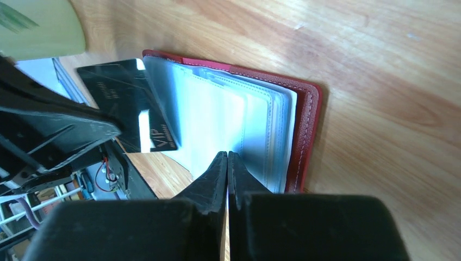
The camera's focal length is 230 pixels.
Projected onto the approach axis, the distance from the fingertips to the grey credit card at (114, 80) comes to 6 centimetres.
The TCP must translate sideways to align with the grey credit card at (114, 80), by 8 centimetres to the left.
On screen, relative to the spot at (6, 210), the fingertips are higher.
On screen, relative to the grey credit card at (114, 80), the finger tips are lower.
